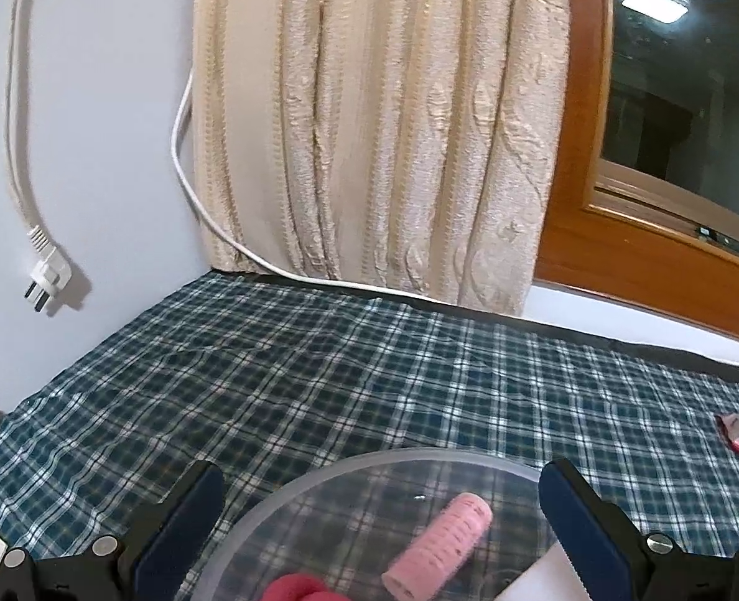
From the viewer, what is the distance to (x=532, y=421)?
0.285 metres

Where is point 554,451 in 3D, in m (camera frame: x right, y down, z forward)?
(0.142, 0.113, 0.252)

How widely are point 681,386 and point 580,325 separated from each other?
16.1 centimetres

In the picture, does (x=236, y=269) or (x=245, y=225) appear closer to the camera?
(x=245, y=225)

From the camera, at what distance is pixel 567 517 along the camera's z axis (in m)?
0.078

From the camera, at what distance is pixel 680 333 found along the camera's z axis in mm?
402

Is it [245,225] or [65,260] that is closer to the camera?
[65,260]

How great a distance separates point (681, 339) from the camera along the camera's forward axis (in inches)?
15.90

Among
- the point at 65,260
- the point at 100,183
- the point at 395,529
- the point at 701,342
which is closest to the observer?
the point at 395,529

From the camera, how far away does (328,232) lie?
459 millimetres

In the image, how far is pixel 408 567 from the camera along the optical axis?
14.7 cm

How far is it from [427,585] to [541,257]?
391 mm

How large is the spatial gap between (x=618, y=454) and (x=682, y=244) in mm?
300

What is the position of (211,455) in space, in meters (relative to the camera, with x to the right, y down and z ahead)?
(-0.108, 0.101, 0.228)

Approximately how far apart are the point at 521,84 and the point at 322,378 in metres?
0.347

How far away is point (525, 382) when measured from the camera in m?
0.334

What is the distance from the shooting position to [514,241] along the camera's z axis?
416 millimetres

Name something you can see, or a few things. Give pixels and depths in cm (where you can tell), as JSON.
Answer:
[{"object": "clear round tray", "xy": [271, 511]}, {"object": "pink hair roller", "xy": [438, 547], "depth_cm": 15.7}, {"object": "plaid tabletop", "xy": [382, 374], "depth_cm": 33.3}]
